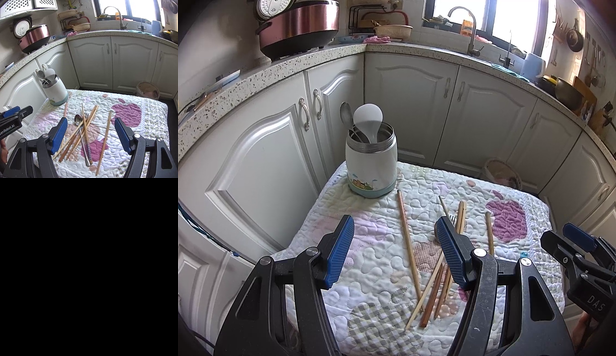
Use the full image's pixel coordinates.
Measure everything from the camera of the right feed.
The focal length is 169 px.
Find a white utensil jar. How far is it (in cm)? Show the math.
Location: (371, 167)
Edge pixels: (346, 163), (397, 158)
Span in pixels = sqrt((397 - 346)**2 + (163 - 158)**2) = 51 px
Real span ~ 9.3 cm
Depth = focal length * real span / span in pixels = 169 * 9.3 / 51 = 30.8 cm
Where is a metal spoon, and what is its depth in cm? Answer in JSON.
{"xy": [345, 113], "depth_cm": 26.4}
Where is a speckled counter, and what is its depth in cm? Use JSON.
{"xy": [287, 65], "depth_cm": 26.3}
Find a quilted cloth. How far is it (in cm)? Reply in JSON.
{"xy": [369, 262], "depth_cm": 25.0}
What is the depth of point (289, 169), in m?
0.421
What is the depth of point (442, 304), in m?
0.206
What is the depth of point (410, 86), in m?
0.744
